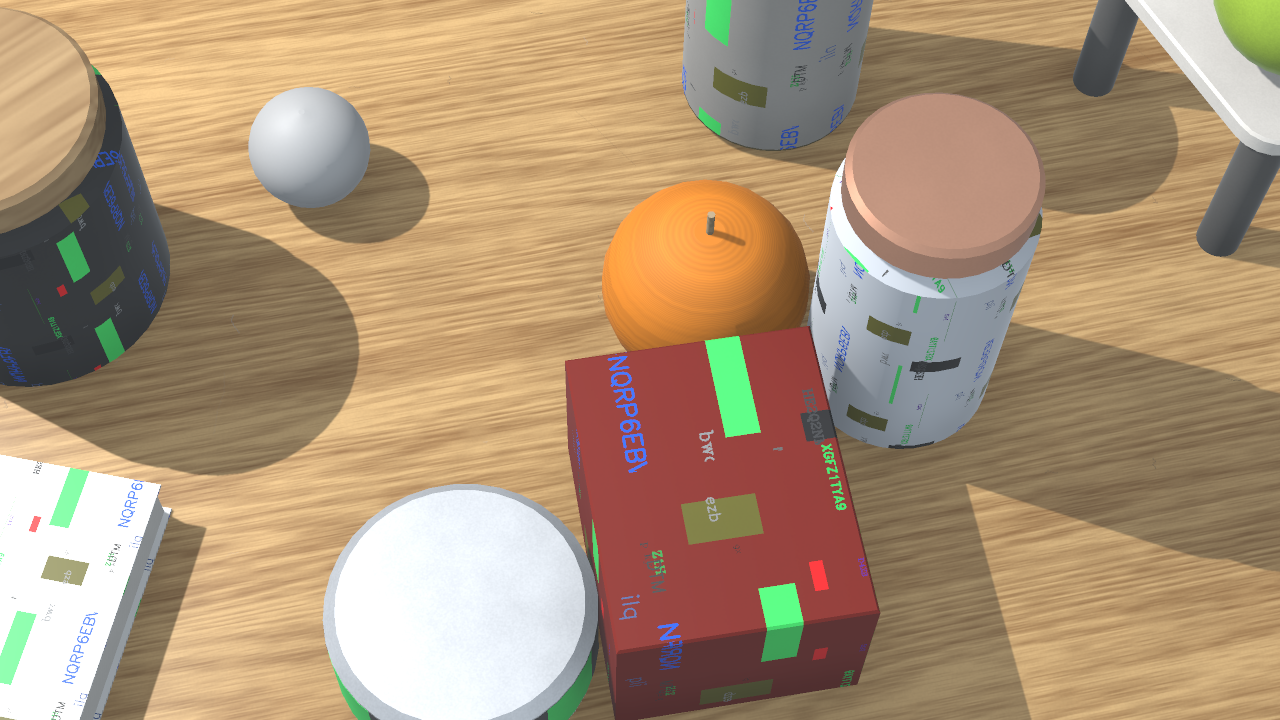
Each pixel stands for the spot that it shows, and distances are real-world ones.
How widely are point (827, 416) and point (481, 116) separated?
0.675ft

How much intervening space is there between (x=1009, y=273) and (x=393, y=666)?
0.717 ft

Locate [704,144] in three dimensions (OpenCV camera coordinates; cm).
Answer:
(2.4, -8.0, 73.7)

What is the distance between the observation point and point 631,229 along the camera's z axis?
65.4cm

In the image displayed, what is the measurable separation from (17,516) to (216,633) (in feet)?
0.243

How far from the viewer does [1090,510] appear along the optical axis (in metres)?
0.667

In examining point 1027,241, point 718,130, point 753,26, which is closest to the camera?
point 1027,241

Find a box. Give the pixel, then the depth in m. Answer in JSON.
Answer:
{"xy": [718, 523], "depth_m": 0.594}

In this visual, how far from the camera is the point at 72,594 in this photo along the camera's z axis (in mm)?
626

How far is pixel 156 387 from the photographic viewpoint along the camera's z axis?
68.4 centimetres

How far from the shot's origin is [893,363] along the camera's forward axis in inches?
24.47

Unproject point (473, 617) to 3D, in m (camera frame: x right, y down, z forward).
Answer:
(-0.051, 0.079, 0.608)

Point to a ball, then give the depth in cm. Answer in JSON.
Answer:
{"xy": [309, 147], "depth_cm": 68.7}

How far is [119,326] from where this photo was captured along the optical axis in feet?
2.203

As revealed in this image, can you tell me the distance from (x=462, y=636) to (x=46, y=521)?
0.144 metres

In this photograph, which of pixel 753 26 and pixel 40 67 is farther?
pixel 753 26

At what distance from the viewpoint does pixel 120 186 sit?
63.3 cm

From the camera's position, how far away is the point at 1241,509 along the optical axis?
2.192ft

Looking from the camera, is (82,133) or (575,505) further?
(575,505)
